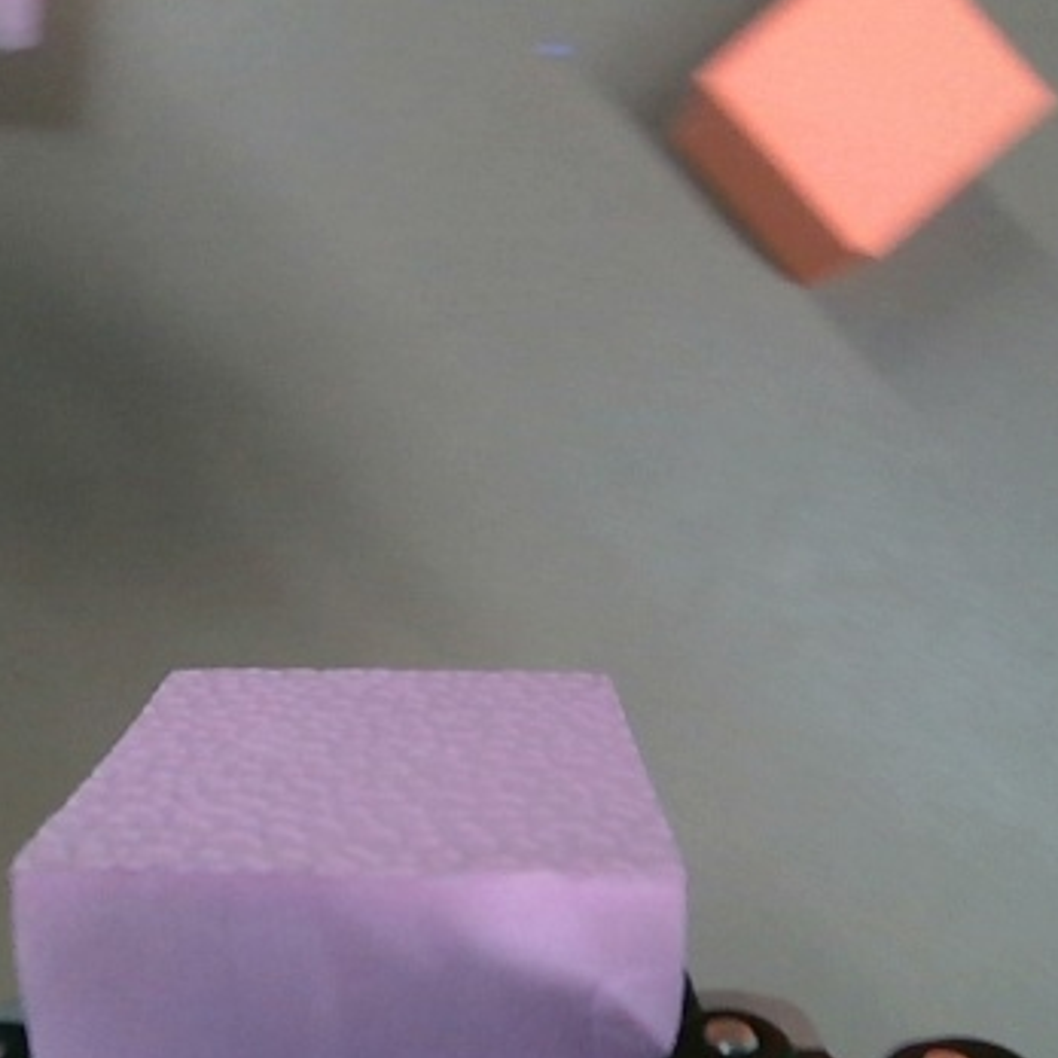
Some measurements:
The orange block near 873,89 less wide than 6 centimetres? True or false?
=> False
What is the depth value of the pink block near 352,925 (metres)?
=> Its depth is about 0.101 metres.
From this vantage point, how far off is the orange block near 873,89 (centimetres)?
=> About 28.9 centimetres.
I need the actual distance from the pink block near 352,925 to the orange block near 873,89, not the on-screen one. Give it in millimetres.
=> It comes to 256 millimetres.
